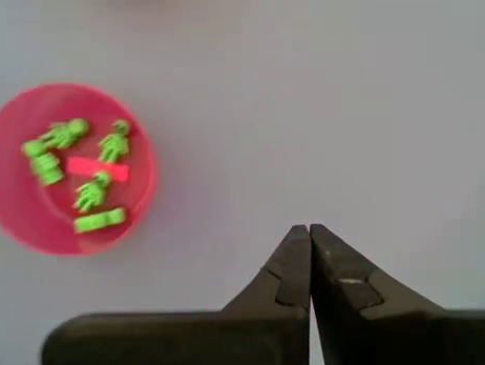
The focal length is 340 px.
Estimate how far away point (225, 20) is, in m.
0.274
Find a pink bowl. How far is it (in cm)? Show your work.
Location: (12, 215)
Edges: (13, 99), (118, 239)
Span in the image = √((118 − 13)² + (239 − 99)²) = 175 px
Real span ≈ 11.7 cm
Depth = focal length × real span / span in the image = 340 × 11.7 / 175 = 22.7 cm
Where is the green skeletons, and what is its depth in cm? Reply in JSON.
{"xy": [93, 194], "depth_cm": 26.0}
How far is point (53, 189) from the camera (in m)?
0.269
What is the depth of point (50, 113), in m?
0.249
